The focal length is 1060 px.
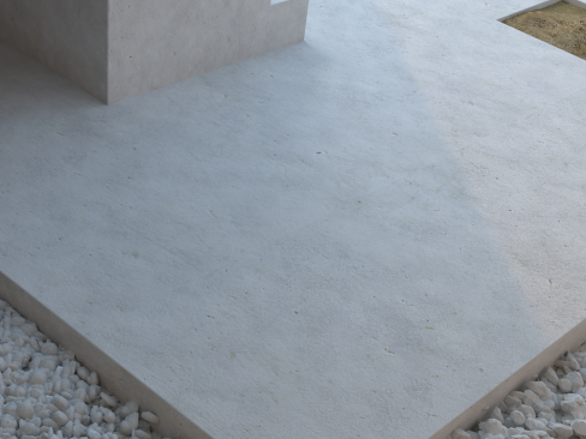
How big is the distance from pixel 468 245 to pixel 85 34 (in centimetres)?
139

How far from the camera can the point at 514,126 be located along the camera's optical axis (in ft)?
12.3

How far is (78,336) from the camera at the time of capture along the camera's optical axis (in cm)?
255

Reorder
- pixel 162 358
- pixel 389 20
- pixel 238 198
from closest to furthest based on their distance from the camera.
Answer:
pixel 162 358
pixel 238 198
pixel 389 20

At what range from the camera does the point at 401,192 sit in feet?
10.7

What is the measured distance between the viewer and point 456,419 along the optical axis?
2.45 meters

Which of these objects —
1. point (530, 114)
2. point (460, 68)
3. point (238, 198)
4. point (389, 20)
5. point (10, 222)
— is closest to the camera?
point (10, 222)

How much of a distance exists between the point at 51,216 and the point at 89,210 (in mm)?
108

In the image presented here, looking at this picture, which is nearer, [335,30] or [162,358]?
[162,358]

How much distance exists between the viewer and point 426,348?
2648mm

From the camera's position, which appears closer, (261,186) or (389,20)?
(261,186)

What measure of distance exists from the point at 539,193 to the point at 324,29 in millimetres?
1267

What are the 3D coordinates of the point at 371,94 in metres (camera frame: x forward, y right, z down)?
(3.81, 0.28, -0.44)

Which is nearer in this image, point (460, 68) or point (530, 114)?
point (530, 114)

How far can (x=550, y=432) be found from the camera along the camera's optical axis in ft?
8.42

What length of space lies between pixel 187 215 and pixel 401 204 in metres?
0.65

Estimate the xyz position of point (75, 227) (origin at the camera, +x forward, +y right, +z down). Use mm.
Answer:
(2916, -591, 24)

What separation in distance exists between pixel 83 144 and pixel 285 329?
1015 millimetres

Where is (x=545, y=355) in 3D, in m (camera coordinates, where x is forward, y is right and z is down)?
(2.73, 0.66, 0.35)

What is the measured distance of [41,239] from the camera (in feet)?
9.35

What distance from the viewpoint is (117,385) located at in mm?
2509

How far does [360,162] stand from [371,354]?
3.10 feet

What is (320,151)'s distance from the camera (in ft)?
11.2
